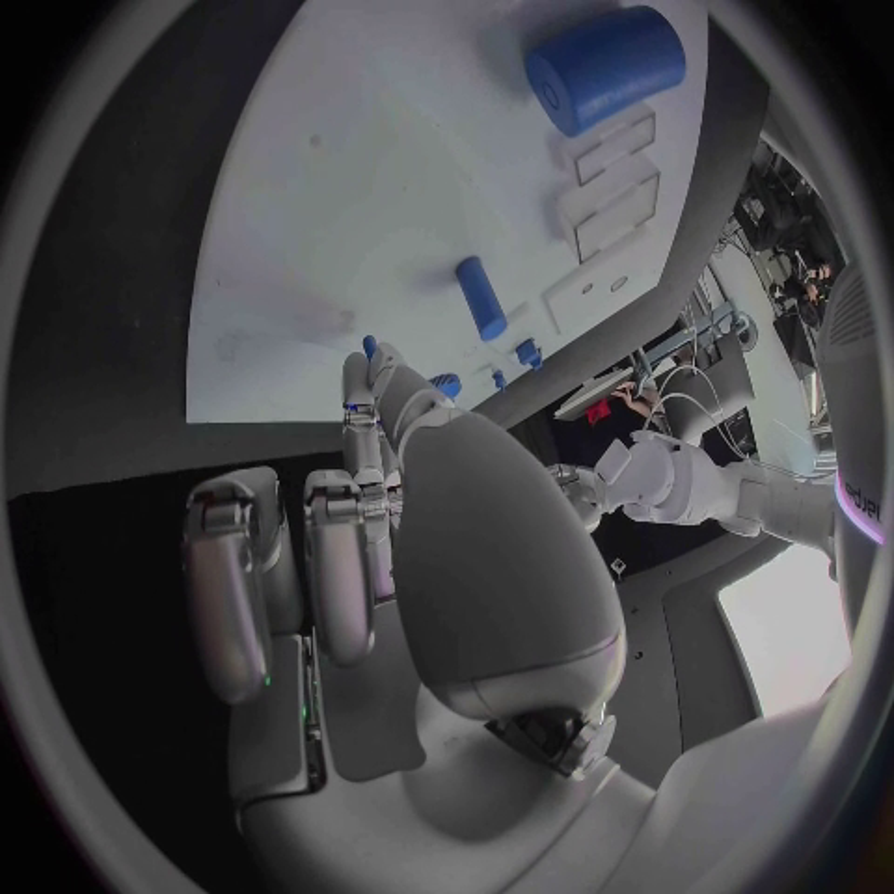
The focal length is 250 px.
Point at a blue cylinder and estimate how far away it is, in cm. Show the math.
Location: (479, 293)
Opposite edges: (465, 258), (496, 336)
Apparent span = sqrt((496 - 465)^2 + (336 - 258)^2) = 84 px
Physical span: about 4.4 cm
Distance from the camera = focal length * physical span / apparent span = 250 * 4.4 / 84 = 13.1 cm
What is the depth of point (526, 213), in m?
0.119
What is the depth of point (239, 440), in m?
0.199
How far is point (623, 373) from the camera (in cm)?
124.1
